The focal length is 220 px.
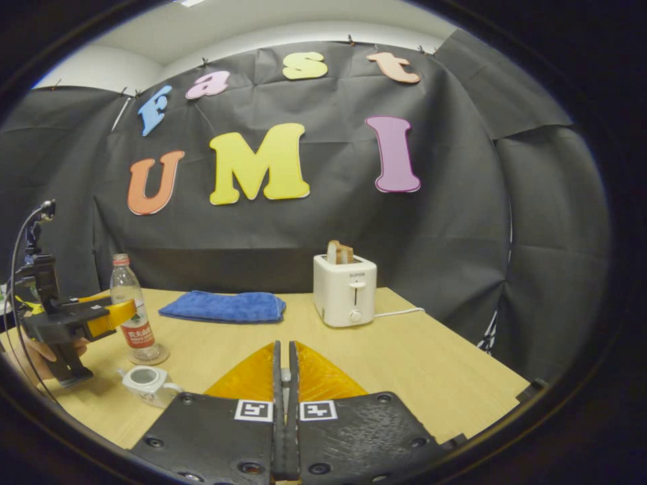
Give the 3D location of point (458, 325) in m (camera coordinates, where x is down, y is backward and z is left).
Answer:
(0.340, -0.705, -0.557)

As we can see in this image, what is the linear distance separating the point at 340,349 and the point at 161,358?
0.366 meters

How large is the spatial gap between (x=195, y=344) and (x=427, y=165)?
2.921 ft

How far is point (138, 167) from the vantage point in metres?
0.734

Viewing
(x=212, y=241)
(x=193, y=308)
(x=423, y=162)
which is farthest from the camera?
(x=212, y=241)

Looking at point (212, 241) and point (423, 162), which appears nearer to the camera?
point (423, 162)

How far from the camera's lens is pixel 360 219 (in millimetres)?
716

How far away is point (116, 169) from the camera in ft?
2.376

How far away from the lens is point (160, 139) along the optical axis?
2.420 feet

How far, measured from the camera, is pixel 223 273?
758 mm

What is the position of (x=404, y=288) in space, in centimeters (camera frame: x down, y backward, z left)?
(17.6, -74.5, -29.4)

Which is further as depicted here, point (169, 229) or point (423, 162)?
point (169, 229)

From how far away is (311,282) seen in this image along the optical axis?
2.496 feet

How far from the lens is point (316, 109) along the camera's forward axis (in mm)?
696

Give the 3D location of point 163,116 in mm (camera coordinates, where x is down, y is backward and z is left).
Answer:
(-772, -728, 744)

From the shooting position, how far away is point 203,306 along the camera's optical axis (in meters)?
0.562

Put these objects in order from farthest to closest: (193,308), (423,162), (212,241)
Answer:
(212,241) → (423,162) → (193,308)

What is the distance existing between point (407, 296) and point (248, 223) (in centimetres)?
63.6

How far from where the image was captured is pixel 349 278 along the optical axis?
0.487 m

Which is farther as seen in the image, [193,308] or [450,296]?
[450,296]

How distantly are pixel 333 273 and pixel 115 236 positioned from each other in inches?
42.20

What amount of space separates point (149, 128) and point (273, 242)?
0.979 metres

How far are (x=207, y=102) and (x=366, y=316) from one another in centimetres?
113.1
